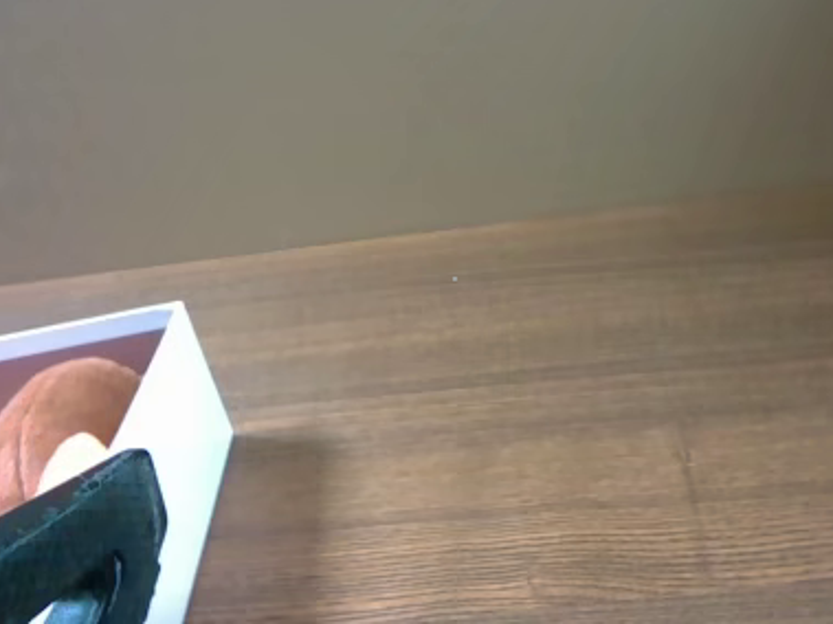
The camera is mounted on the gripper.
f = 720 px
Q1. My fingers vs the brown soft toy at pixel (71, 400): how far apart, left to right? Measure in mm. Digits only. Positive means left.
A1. 206

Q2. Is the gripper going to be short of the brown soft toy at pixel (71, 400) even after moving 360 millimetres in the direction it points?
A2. no

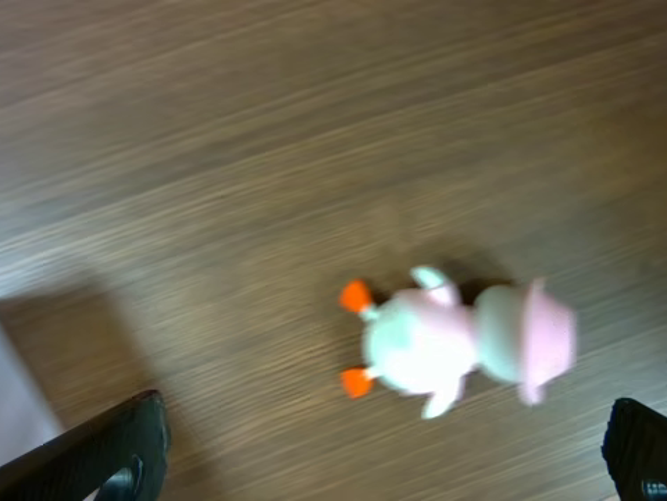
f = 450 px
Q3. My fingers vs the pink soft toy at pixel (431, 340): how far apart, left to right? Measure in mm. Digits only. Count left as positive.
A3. -17

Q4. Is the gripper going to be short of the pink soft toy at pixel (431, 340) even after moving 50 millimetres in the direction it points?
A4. yes

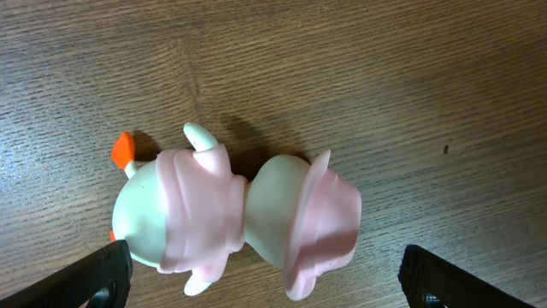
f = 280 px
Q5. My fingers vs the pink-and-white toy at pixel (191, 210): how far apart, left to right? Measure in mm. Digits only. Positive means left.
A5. 31

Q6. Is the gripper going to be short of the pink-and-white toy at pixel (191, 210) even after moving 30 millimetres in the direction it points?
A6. no

